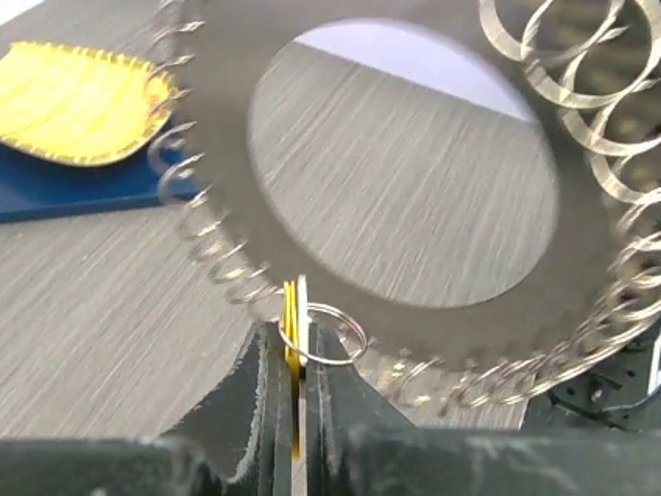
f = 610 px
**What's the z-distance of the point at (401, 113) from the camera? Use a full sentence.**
The camera sees the point at (401, 113) at a depth of 69.5 centimetres.

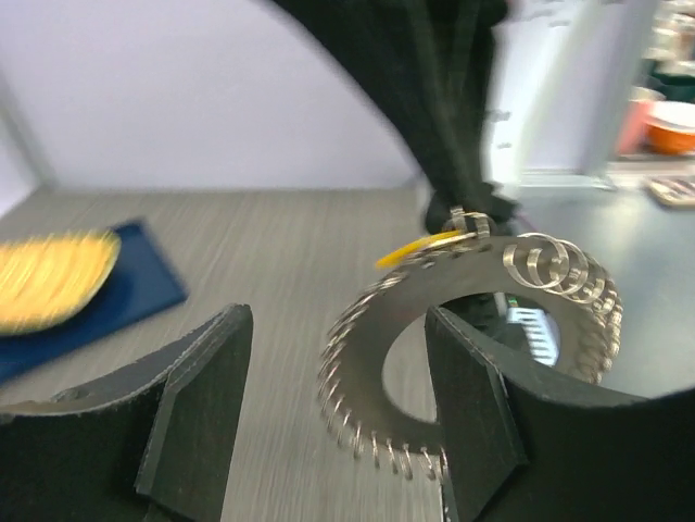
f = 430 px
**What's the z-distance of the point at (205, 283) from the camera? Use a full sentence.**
The camera sees the point at (205, 283) at a depth of 55.6 centimetres.

